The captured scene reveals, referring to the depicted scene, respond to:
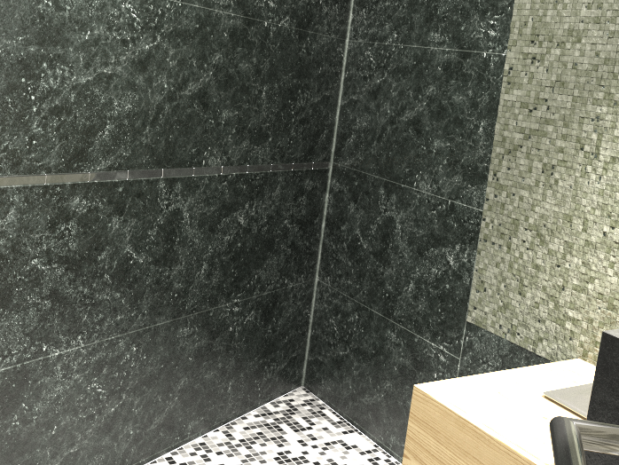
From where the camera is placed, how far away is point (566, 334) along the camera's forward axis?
2.34m

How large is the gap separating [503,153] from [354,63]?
3.44 feet

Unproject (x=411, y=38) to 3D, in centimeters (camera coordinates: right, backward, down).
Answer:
(40, -303, -77)

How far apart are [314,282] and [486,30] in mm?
1498

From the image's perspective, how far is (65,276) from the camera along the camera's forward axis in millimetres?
2464

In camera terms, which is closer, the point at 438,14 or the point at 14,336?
the point at 14,336

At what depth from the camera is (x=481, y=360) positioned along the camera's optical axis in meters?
2.68

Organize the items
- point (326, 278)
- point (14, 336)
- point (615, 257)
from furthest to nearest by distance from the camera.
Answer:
point (326, 278)
point (14, 336)
point (615, 257)

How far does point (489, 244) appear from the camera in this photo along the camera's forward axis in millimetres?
2645

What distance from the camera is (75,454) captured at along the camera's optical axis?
8.75ft

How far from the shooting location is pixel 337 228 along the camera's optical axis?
3504 millimetres

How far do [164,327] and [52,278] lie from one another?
1.79 ft

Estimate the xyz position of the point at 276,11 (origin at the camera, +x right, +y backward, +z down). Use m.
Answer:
(-0.12, -2.99, -0.84)

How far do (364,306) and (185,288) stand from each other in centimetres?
79

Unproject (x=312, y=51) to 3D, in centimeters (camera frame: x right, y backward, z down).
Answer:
(1, -324, -75)

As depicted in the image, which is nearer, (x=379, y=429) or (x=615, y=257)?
(x=615, y=257)

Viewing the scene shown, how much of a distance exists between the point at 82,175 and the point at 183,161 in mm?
415

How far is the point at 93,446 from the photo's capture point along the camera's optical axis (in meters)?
2.73

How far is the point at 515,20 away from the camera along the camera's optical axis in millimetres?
2518

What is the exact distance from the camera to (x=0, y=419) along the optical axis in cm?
240

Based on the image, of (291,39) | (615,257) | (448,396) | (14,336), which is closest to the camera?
(448,396)

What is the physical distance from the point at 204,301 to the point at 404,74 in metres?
1.17
